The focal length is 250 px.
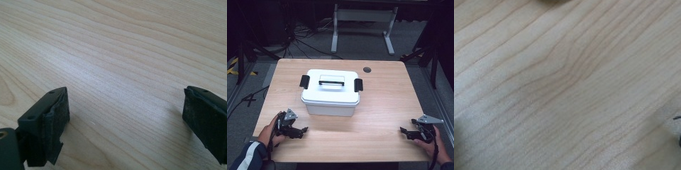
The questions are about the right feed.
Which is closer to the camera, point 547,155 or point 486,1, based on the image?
point 547,155

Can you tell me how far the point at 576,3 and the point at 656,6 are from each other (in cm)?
4.3

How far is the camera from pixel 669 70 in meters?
0.12

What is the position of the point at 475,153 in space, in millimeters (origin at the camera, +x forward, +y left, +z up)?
(94, 37, -28)

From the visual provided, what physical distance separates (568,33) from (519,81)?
0.118ft

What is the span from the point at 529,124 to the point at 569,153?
2.1cm

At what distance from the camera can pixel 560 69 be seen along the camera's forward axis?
11.6 centimetres

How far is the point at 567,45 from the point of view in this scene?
0.400ft

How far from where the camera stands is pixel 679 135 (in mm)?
106

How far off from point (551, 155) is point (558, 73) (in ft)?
0.12

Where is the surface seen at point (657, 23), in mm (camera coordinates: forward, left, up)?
(133, -46, 32)

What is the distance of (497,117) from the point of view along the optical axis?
102 millimetres

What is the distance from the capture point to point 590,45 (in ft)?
0.40

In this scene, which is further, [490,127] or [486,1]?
[486,1]

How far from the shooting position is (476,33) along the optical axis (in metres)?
0.12

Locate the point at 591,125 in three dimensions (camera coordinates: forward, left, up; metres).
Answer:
(0.105, -0.010, -0.017)

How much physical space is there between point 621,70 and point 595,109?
0.95 inches

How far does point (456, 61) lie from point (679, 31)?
0.364 ft

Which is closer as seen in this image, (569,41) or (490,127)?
(490,127)

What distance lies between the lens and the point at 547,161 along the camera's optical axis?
0.10 m

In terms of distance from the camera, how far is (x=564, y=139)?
101 millimetres
